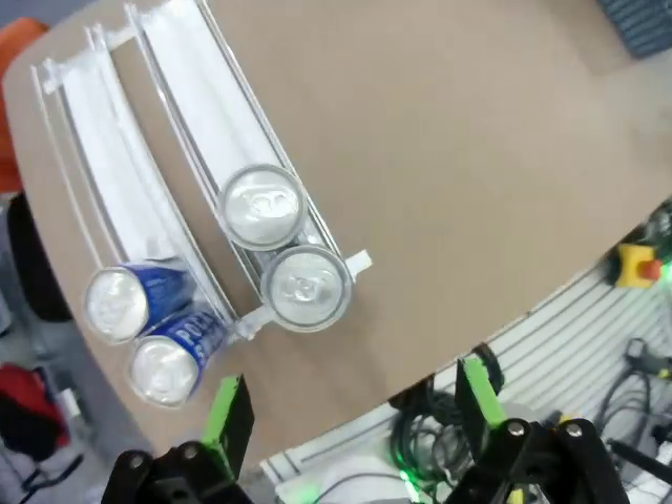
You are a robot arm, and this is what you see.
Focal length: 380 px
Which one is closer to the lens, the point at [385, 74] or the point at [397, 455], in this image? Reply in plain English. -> The point at [385, 74], it seems.
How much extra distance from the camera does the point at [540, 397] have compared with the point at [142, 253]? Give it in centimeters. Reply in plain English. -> The point at [540, 397] is 24.1 centimetres farther back.
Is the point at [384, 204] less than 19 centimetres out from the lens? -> nope
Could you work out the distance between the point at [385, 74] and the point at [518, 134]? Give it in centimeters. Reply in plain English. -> That's roughly 17.2 centimetres.
